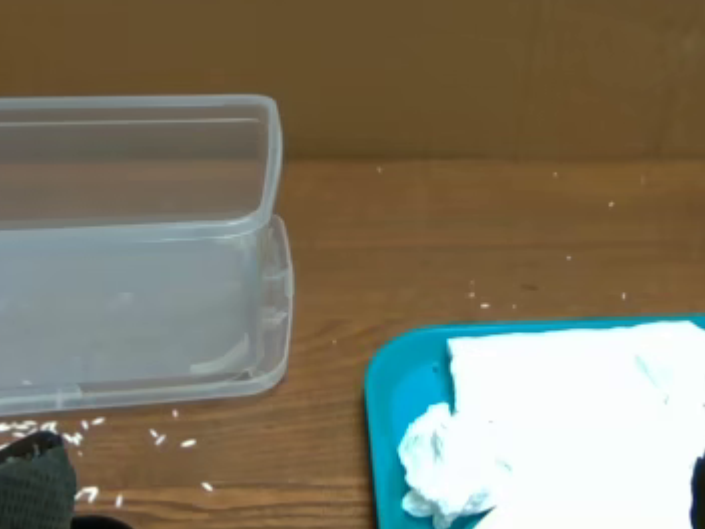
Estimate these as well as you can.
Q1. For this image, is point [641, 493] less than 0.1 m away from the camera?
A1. no

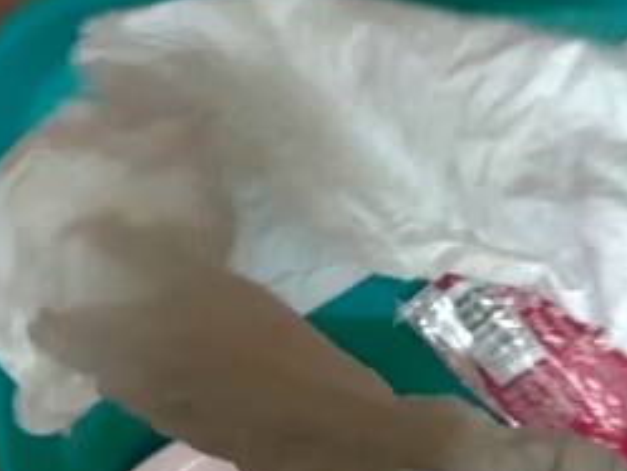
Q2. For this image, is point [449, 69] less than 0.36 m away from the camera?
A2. yes

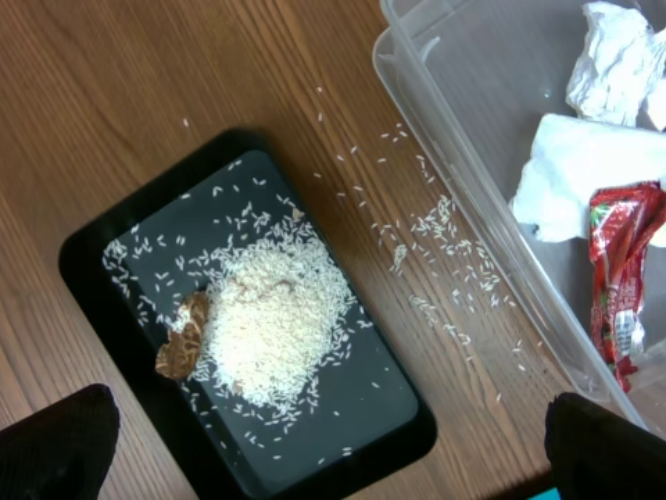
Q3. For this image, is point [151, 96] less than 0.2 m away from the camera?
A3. no

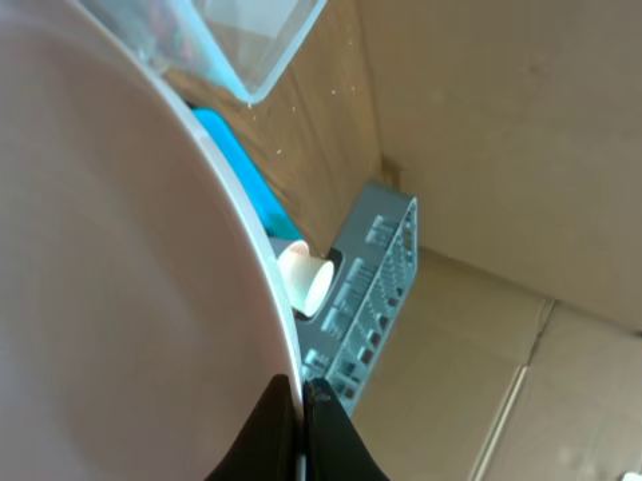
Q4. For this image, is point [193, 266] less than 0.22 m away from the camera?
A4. yes

